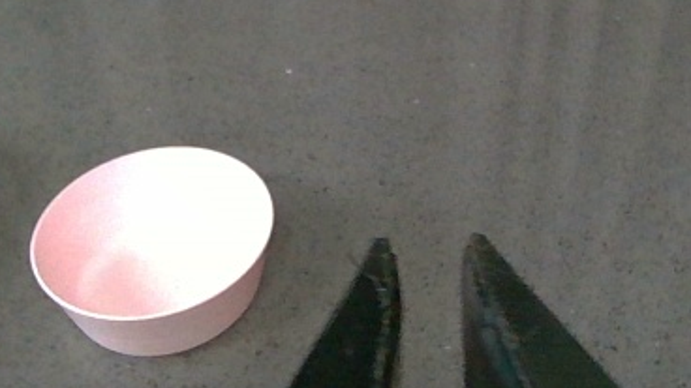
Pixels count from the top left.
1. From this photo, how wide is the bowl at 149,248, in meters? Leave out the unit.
0.121
